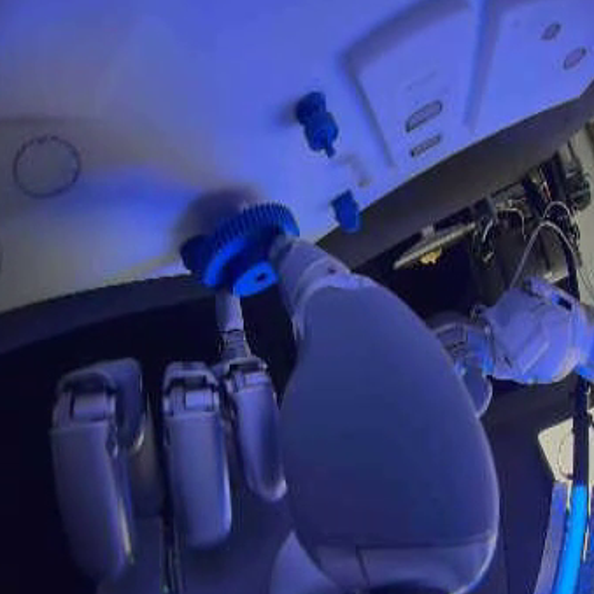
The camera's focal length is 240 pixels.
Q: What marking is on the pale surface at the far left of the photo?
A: There is a thin, dark circular outline on it.
Q: Camera distance of the surface at <97, 244>? (Unit: millimetres) Tell me briefly.
A: 92 mm from the camera.
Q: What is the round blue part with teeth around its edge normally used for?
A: Transmitting rotation between machine parts
Q: camera to the small blue peg at <316, 121> distance pls
(Unit: millimetres) Tell me briefly.
A: Around 88 mm.
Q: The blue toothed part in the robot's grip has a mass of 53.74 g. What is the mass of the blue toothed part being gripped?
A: Its mass is 53.74 g.
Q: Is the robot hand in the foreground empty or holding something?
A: It is holding something between its thumb and a finger.
